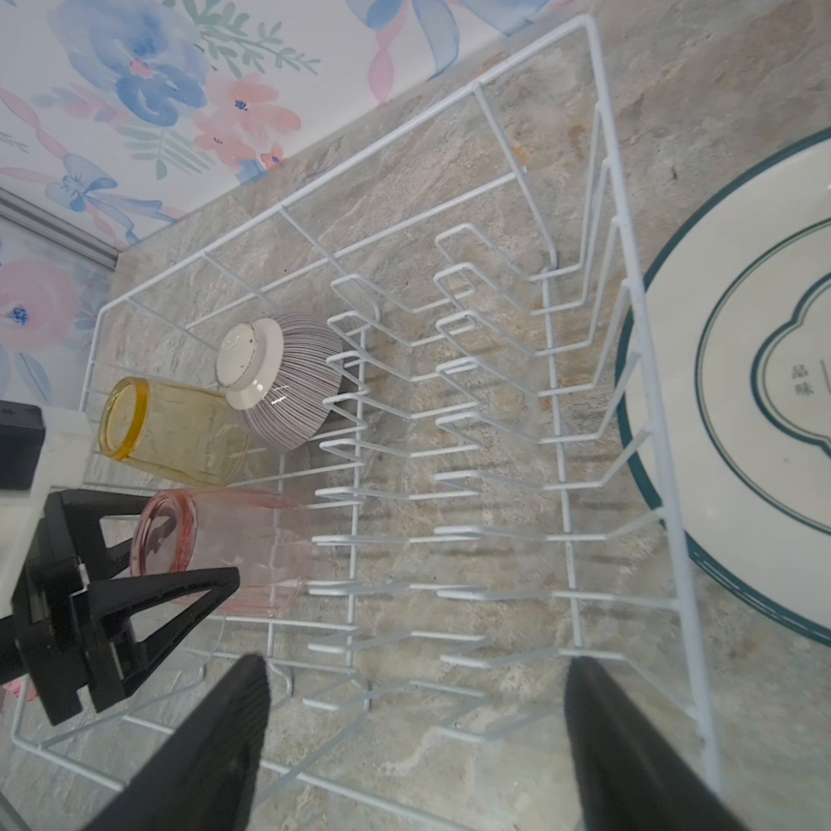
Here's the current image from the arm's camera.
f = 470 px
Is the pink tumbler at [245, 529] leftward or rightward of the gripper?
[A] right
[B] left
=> B
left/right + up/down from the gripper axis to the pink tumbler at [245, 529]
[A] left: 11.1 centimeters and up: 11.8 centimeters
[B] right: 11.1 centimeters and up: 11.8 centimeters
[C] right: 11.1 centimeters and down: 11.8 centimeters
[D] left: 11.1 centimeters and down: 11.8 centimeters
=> D
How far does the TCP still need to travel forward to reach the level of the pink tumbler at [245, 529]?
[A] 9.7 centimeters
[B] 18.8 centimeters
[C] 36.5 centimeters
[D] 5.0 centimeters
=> B
